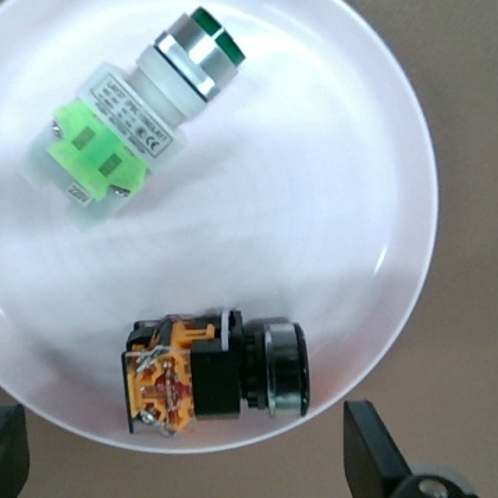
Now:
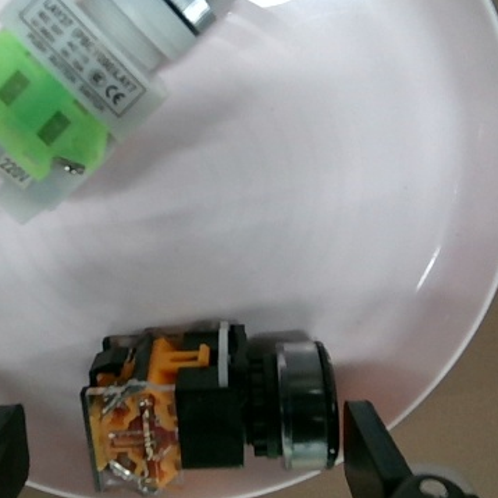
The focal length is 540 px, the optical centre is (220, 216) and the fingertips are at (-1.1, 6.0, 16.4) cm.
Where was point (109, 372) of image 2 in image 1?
[140, 343]
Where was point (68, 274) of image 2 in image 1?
[109, 273]
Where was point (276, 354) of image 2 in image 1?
[264, 332]
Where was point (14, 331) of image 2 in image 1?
[67, 317]
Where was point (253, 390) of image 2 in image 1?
[247, 355]
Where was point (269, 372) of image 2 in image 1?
[258, 344]
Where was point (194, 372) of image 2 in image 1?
[203, 342]
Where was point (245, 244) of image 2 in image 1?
[242, 249]
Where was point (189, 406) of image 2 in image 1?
[200, 365]
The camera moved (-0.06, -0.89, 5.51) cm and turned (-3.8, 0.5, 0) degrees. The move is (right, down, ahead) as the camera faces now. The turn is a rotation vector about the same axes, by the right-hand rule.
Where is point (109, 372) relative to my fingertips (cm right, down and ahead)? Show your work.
In image 1: (140, 343)
Lens distortion: small
Without the rotation = (140, 343) rotated by (3.8, -0.5, 0) degrees = (136, 306)
Parallax in y = 306 - 372 = -66 px
Pixels from centre = 306 - 216 = 90 px
Depth = (focal length · move down - pixels from centre · move ahead) / parallax = (540 · (-0.89) - 90 · 5.51) / (-66) = (-480.6 - 495.9) / (-66) = -976.5 / (-66) = 14.8 cm
Right of the camera = (x - centre x) · depth / focal length = (109 - 220) · 14.8 / 540 = -3.0 cm
Down from the camera = (y - centre y) · depth / focal length = (372 - 216) · 14.8 / 540 = 4.3 cm
Offset = (right, down, depth) - fingertips = (-3.0, 4.3, 14.8) - (-1.1, 6.0, 16.4) = (-1.9, -1.7, -1.6) cm
Would the fingertips close on that exact spot? no
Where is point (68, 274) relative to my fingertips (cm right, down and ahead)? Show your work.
In image 1: (109, 273)
Lens distortion: small
Without the rotation = (109, 273) rotated by (3.8, -0.5, 0) degrees = (105, 237)
Parallax in x = 105 - 68 = 37 px
Pixels from centre = 105 - 220 = -115 px
Depth = (focal length · move right - pixels from centre · move ahead) / parallax = (540 · (-0.06) - (-115) · 5.51) / 37 = (-32.4 - (-633.65)) / 37 = 601.25 / 37 = 16.2 cm
Right of the camera = (x - centre x) · depth / focal length = (68 - 220) · 16.2 / 540 = -4.6 cm
Down from the camera = (y - centre y) · depth / focal length = (274 - 216) · 16.2 / 540 = 1.7 cm
Offset = (right, down, depth) - fingertips = (-4.6, 1.7, 16.2) - (-1.1, 6.0, 16.4) = (-3.5, -4.3, -0.2) cm
Would the fingertips close on that exact spot? no
